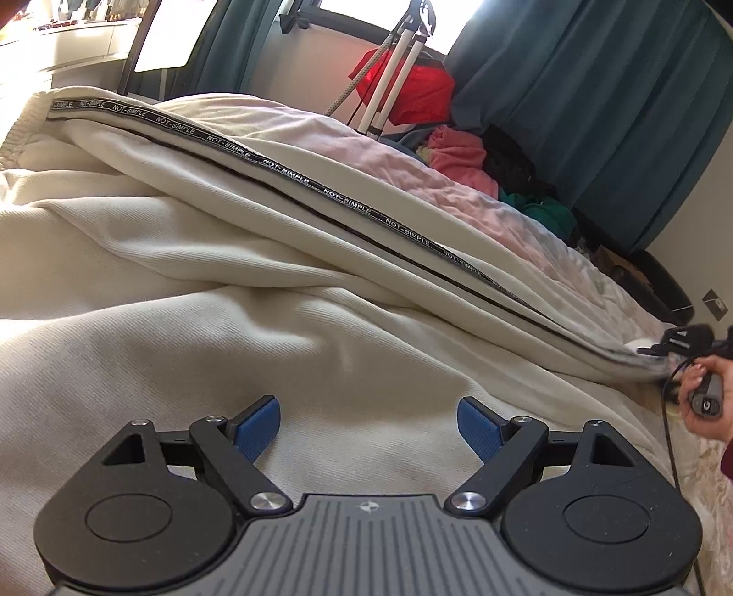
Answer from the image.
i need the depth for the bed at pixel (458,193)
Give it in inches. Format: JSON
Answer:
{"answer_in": 21.2}
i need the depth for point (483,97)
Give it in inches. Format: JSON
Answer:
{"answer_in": 51.5}
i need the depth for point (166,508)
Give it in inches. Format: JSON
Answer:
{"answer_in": 2.0}
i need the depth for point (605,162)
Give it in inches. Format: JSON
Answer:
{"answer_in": 53.1}
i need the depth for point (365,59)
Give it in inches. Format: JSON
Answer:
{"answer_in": 43.7}
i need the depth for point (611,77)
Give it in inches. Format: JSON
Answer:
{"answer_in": 43.2}
